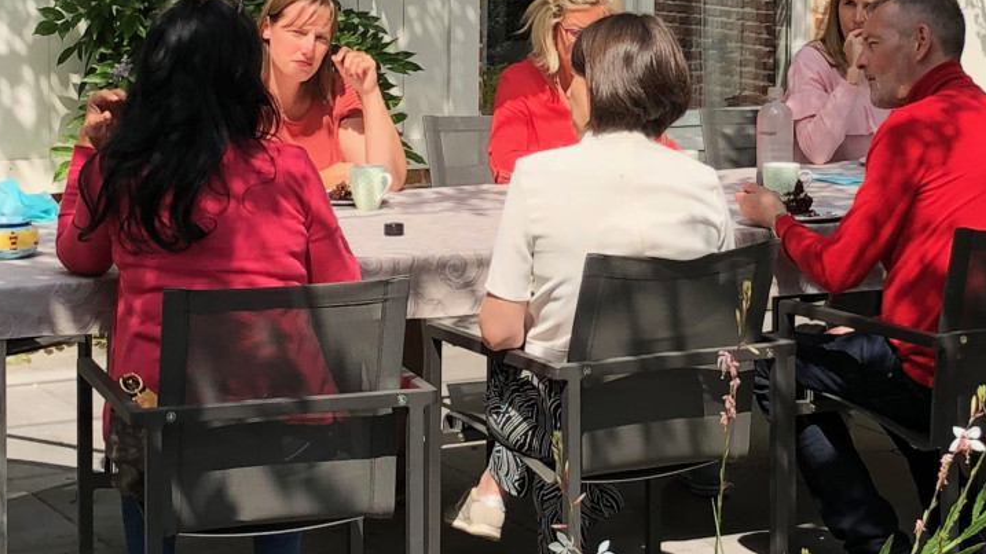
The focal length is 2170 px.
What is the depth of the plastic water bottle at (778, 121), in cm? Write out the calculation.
Edges: (775, 85), (780, 162)
True span ≈ 20.6 cm
Span in pixels = √((780 − 775)² + (162 − 85)²) = 77 px
Distance from the camera = focal length × true span ÷ span in pixels = 2170 × 20.6 ÷ 77 = 580.5 cm
